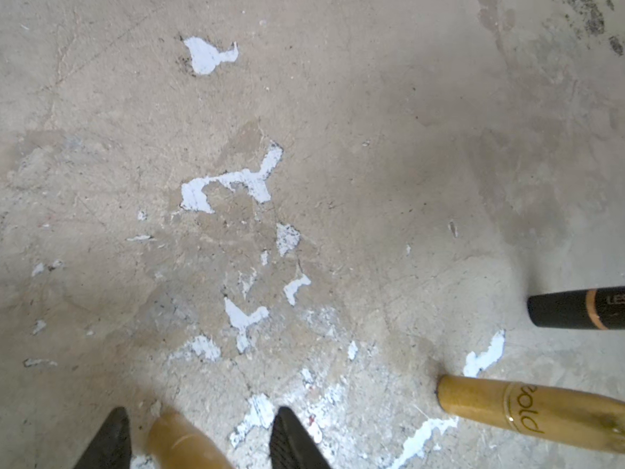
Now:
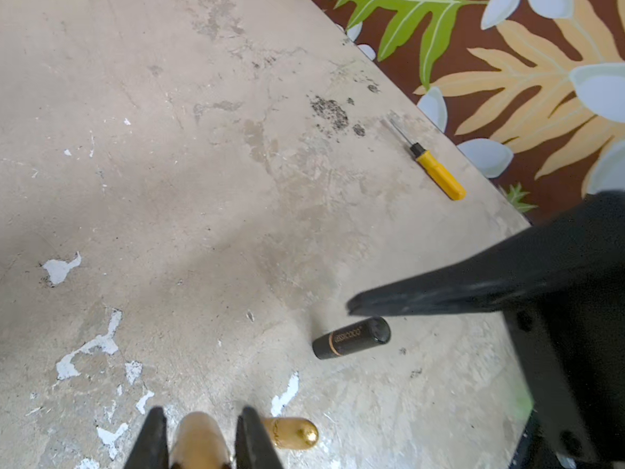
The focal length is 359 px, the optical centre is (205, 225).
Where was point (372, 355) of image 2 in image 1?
[600, 347]
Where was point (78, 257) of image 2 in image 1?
[235, 51]
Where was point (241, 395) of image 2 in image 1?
[427, 332]
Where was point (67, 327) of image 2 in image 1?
[205, 139]
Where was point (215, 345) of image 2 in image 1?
[401, 249]
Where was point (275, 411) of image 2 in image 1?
[469, 372]
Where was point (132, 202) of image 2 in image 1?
[317, 9]
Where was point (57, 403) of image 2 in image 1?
[174, 240]
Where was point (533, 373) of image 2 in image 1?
out of view
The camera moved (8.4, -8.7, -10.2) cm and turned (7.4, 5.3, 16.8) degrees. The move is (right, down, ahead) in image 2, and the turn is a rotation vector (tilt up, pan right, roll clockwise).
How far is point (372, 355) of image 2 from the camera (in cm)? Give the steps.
Match in image 1: (600, 347)
Lens distortion: small, but non-square pixels can throw off triangulation
Depth by eye ≈ 34.6 cm
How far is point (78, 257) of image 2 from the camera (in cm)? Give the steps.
Match in image 1: (235, 51)
Lens distortion: small, but non-square pixels can throw off triangulation
Depth by eye ≈ 30.7 cm
